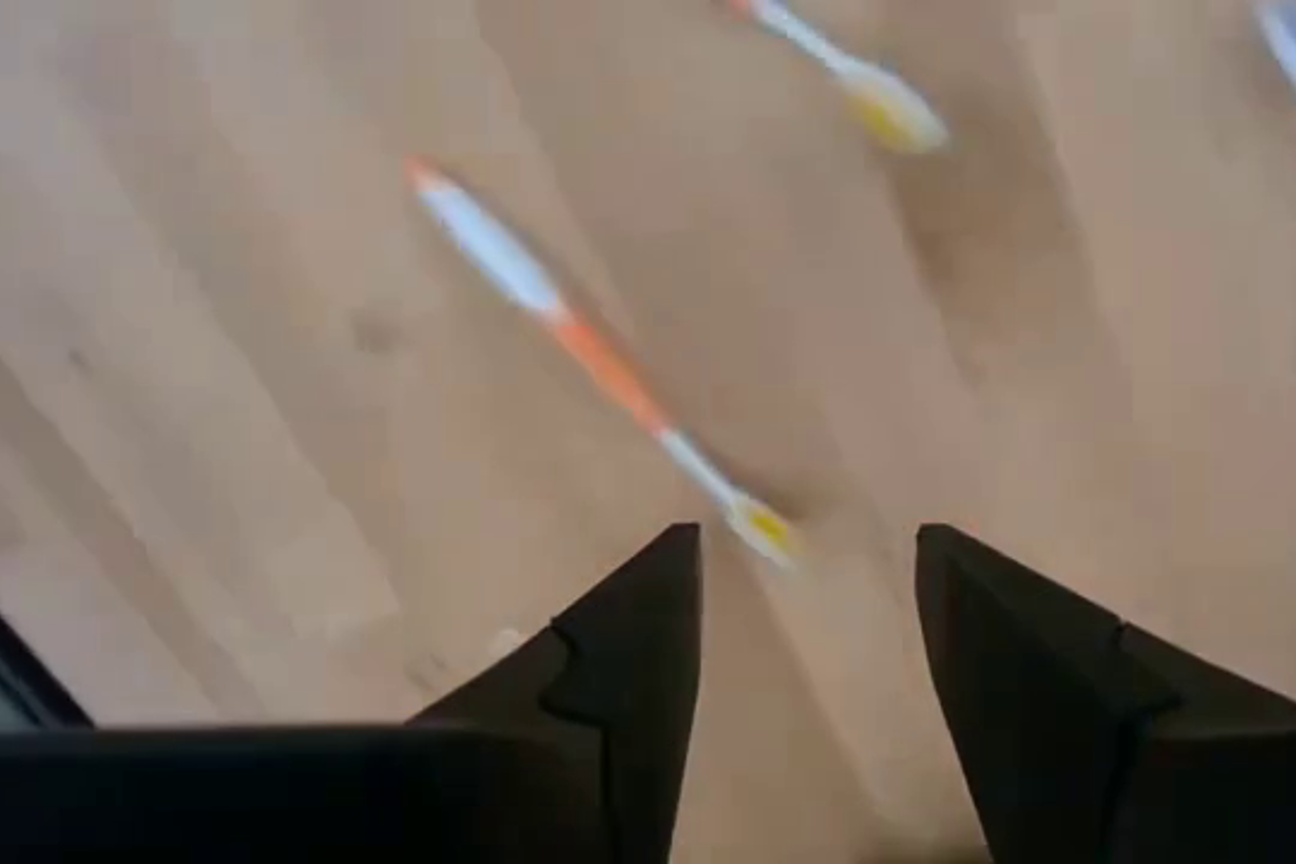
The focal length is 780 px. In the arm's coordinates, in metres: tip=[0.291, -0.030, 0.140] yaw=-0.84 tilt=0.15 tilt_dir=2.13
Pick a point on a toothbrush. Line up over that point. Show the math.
Toothbrush: pixel (486, 241)
Where the gripper would land: (847, 331)
Offset right in the picture ≈ -0.118 m
Offset up in the picture ≈ 0.026 m
Picture right, in the arm's axes = (cos(yaw), sin(yaw)) = (cos(-0.84), sin(-0.84)) = (0.667, -0.745)
Picture up, in the arm's axes = (-sin(yaw), cos(yaw)) = (0.745, 0.667)
Move = offset right · picture right + offset up · picture up = -0.118 · (0.667, -0.745) + 0.026 · (0.745, 0.667) = (-0.059, 0.105) m
Goal = tip + move = (0.291, -0.030) + (-0.059, 0.105) = (0.232, 0.075) m
Length of the move = √((-0.059)² + 0.105²) = 0.120 m
Lined up before the move (within 0.02 m)? 0.120 ≥ 0.02, so no
